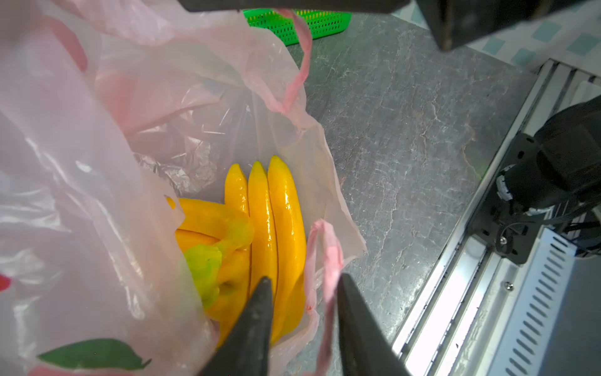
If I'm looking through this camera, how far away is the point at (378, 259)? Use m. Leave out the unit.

0.282

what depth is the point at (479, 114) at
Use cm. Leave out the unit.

37.6

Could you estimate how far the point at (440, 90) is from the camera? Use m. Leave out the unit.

0.405

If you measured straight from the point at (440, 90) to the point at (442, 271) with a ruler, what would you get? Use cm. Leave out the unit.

31.7

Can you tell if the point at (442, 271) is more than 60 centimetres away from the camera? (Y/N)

N.

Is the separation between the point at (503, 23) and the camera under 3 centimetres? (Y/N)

N.

